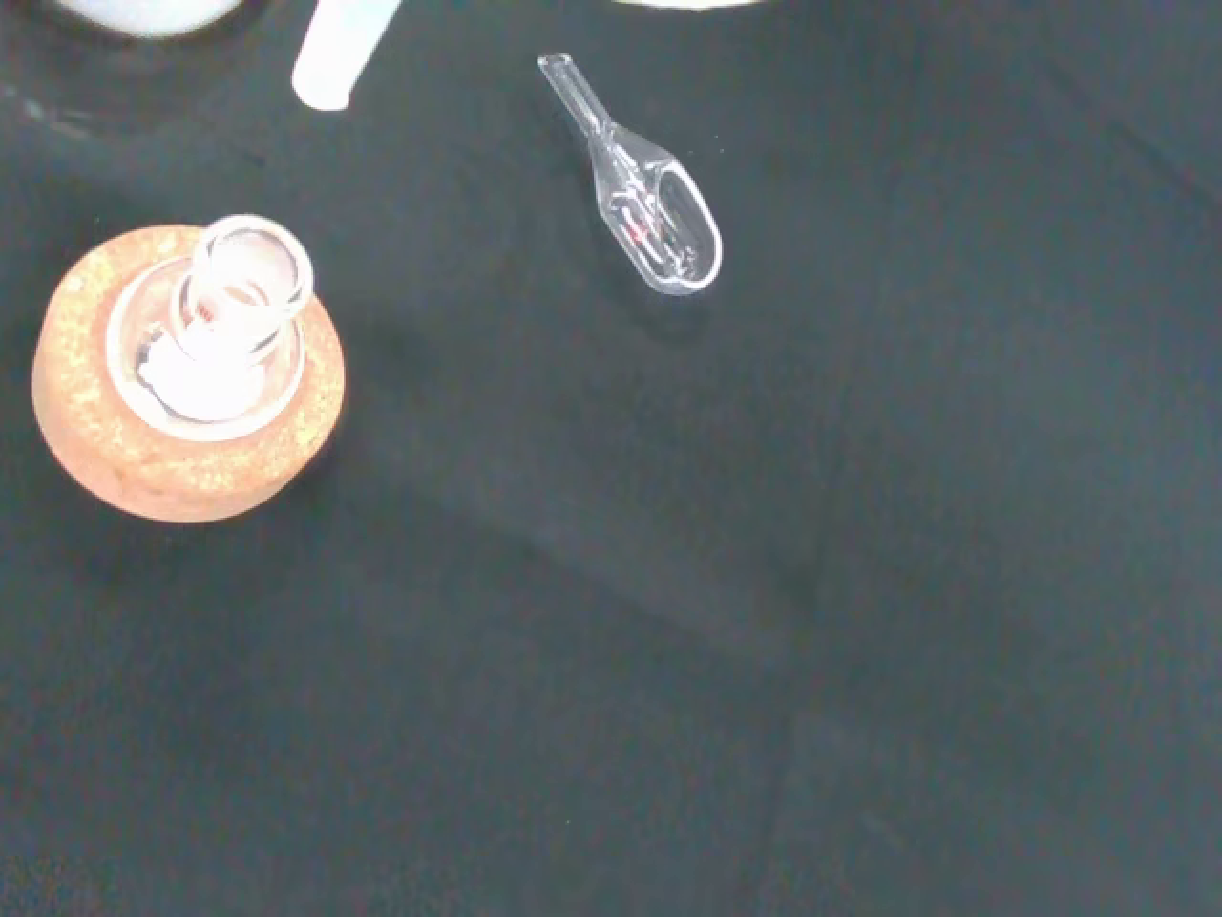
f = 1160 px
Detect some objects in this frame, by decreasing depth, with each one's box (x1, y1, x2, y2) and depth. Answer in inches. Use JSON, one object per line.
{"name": "clear plastic scoop", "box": [538, 53, 722, 296], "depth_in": 17.8}
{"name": "clear glass flask", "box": [105, 216, 313, 443], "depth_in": 11.7}

